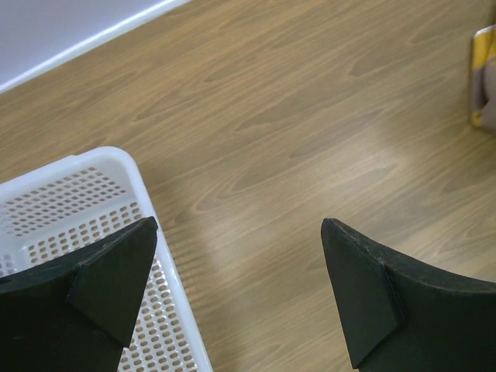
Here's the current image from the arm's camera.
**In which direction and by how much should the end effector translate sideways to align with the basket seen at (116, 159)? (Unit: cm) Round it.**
Left 14 centimetres.

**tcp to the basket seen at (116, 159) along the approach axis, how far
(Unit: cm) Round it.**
16 centimetres.

